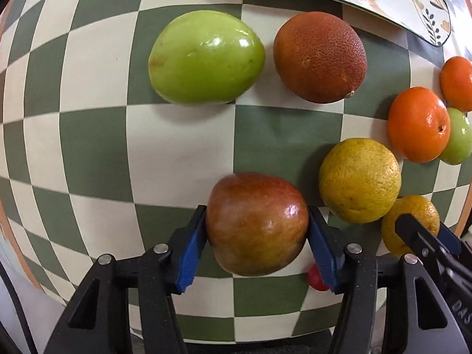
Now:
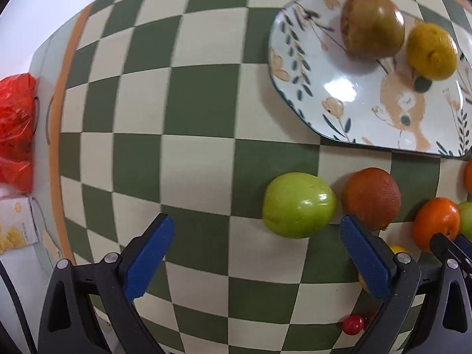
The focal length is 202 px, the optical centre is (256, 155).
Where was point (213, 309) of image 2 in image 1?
hidden
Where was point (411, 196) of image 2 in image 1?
[380, 87]
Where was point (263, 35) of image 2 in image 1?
out of view
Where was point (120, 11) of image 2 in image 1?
out of view
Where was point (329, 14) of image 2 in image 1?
out of view
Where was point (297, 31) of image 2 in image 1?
out of view
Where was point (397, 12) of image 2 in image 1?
out of view
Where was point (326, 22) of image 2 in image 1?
out of view
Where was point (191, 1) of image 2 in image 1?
out of view
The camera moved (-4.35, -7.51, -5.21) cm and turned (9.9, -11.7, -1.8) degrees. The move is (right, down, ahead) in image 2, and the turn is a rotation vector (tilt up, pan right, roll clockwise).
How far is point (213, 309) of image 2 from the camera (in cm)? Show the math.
Match in image 1: hidden, so can't triangulate
Estimated depth ≈ 20.0 cm
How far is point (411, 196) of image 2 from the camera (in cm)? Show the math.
Match in image 1: (380, 87)
Lens distortion: too large to triangulate
Estimated depth ≈ 17.1 cm
